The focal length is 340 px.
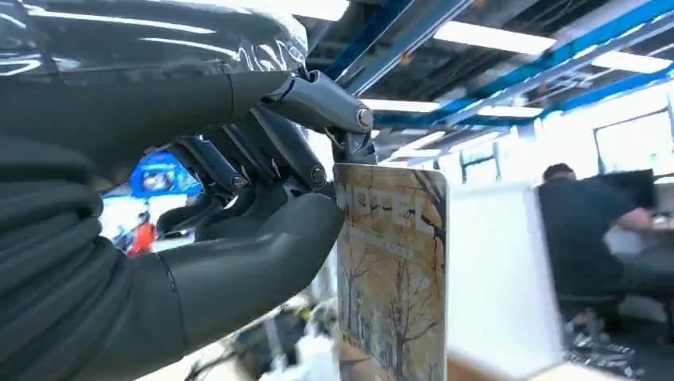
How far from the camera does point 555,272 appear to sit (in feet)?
5.386

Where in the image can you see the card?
[389,279]

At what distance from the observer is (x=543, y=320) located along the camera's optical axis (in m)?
0.431

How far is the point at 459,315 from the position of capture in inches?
15.33

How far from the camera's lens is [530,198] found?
457 millimetres

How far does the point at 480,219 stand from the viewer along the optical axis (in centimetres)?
42.1

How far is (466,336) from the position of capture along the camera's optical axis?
1.269 feet

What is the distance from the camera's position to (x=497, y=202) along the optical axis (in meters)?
0.434

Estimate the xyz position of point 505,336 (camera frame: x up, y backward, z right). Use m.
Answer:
(-0.174, -0.407, 0.196)

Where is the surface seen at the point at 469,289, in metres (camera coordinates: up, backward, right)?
(-0.115, -0.401, 0.149)

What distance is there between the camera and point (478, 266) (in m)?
0.411

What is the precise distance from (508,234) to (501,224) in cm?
1.7
